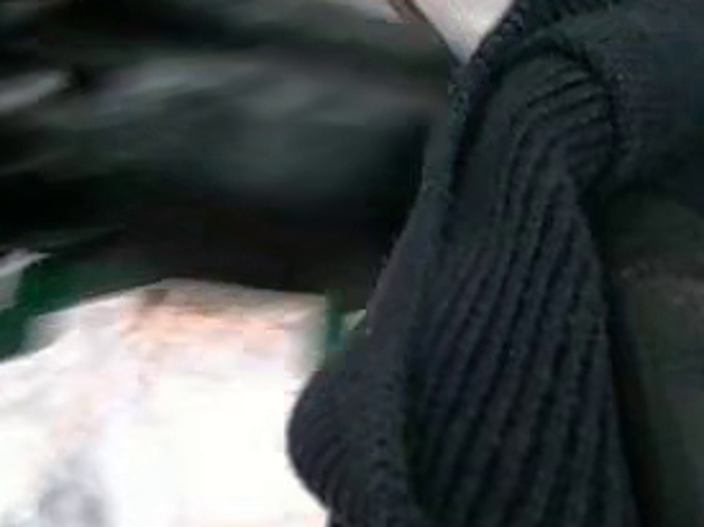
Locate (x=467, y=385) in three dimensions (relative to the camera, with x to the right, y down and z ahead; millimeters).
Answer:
(7, 7, 61)

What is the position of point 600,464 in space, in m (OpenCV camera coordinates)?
(0.015, 0.012, 0.059)

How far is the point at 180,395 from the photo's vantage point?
1001mm

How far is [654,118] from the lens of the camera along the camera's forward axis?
0.082 m

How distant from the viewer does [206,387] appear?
100.3cm

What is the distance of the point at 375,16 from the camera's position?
0.453 ft

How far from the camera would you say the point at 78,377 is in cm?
102.1

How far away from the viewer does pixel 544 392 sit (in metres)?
0.061

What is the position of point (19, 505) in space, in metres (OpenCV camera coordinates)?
(-0.302, 0.223, 0.962)

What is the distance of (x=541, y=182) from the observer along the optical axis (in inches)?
2.81

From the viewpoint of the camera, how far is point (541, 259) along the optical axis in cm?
6.6

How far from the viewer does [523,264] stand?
66 mm
